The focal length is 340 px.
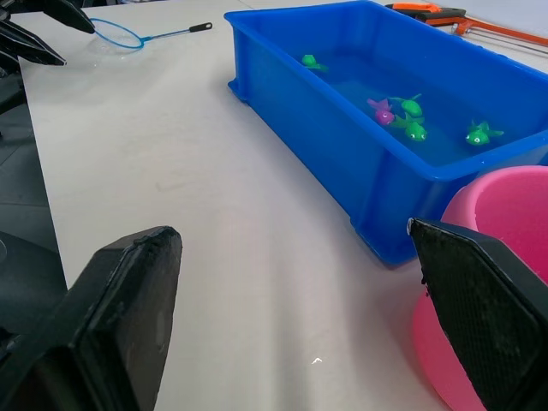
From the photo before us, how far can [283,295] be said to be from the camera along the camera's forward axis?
0.213 meters

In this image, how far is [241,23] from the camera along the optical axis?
0.320 metres

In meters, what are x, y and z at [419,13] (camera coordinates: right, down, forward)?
(0.262, -0.343, 0.598)

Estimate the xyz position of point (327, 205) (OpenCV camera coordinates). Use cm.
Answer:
(4.3, 0.2, 26.9)

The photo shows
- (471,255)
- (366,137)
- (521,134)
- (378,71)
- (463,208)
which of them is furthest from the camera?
(378,71)

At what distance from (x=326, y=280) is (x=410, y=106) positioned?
223 millimetres

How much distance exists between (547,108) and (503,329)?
0.318 meters

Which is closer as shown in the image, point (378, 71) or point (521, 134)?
point (521, 134)

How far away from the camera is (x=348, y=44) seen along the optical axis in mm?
424

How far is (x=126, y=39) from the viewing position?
486 millimetres

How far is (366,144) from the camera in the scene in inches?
8.50

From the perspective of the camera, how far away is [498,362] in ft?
0.207

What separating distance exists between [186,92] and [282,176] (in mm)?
180

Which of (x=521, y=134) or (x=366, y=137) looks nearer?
(x=366, y=137)

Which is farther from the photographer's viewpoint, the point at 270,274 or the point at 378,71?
the point at 378,71

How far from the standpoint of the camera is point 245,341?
0.192 meters

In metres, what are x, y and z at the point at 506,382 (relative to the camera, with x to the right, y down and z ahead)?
(0.043, 0.033, 0.061)

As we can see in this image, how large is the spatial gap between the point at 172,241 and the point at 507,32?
28.57 inches

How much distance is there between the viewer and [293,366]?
18.2 centimetres

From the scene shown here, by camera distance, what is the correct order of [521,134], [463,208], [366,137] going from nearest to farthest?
1. [463,208]
2. [366,137]
3. [521,134]

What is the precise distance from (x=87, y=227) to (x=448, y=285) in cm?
24.2

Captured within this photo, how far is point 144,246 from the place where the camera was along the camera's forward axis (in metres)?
0.074
